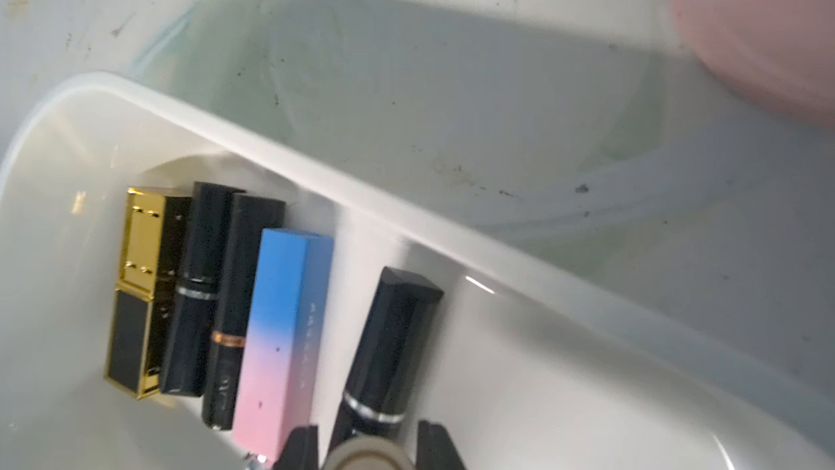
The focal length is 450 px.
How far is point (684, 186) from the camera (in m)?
0.122
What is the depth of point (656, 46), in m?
0.128
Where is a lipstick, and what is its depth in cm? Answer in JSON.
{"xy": [393, 336], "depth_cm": 13.5}
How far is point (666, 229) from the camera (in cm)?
12.3
